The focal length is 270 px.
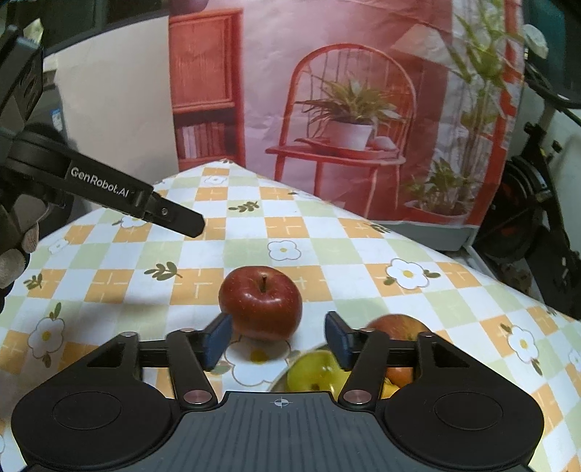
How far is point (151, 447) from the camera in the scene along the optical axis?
34 mm

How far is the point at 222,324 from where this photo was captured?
115mm

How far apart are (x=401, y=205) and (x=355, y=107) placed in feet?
1.315

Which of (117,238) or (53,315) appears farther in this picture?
(117,238)

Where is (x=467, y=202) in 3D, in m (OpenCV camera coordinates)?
(0.733, -0.151, 0.944)

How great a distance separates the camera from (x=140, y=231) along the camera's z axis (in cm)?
34.2

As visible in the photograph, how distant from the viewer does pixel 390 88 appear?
0.696 m

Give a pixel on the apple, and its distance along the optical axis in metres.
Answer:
[261, 302], 0.191 metres

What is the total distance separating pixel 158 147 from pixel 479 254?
5.006ft

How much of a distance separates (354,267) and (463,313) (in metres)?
0.144

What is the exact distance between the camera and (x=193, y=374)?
63mm

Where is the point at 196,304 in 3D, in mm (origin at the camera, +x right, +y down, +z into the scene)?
(-92, 66, 249)

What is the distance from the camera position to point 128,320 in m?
0.221

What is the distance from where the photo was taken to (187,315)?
0.776ft

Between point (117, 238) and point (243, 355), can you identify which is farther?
point (117, 238)

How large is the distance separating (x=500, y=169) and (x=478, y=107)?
29.8 centimetres

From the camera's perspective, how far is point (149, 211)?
0.487ft

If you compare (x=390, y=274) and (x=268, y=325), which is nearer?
(x=268, y=325)
